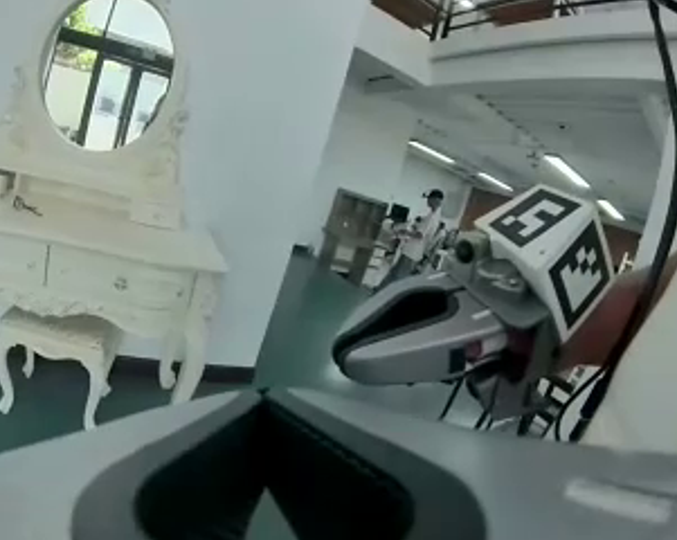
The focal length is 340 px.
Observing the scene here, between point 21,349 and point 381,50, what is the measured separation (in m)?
3.573

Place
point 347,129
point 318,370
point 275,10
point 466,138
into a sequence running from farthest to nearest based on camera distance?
point 466,138
point 347,129
point 318,370
point 275,10

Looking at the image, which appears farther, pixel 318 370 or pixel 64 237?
pixel 318 370

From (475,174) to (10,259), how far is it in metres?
5.116

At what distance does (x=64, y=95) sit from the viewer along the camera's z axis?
0.878 m

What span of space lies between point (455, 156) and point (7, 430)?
503.5cm

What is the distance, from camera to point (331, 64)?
145.4 cm

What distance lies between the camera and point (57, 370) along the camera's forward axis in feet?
3.798

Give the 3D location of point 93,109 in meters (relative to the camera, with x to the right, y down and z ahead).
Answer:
(-0.898, -0.604, 0.962)

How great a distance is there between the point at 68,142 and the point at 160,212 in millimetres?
446

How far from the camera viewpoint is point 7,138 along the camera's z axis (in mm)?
774

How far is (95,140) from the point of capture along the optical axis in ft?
3.296

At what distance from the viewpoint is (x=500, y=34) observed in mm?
2344

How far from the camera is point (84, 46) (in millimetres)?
856

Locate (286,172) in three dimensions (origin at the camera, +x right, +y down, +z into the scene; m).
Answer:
(-0.230, -0.455, 1.520)

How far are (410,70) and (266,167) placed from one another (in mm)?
2483

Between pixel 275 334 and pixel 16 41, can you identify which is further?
pixel 275 334

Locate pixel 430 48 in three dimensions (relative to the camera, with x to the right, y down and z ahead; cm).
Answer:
(101.1, -214.9, 302.0)

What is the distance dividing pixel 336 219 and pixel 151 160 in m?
2.856

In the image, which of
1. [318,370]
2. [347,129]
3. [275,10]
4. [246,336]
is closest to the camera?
[275,10]

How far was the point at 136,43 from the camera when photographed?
96.6cm

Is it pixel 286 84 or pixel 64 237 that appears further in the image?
pixel 286 84

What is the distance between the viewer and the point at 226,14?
1099mm
